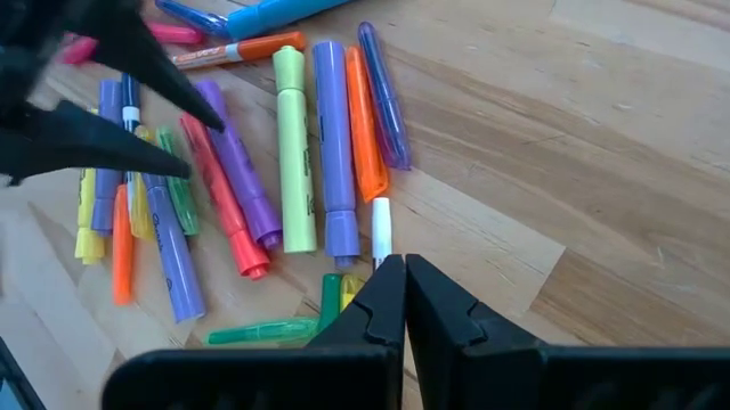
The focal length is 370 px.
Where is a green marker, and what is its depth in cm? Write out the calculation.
Location: (298, 193)
Edges: (288, 46), (300, 251)
Span in pixels = √((300 - 288)² + (251 - 46)²) = 205 px
Physical span ≈ 11.8 cm
Depth = focal length × physical span / span in pixels = 370 × 11.8 / 205 = 21.3 cm
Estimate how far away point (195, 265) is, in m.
0.25
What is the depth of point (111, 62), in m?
0.17
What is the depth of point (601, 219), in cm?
15.5
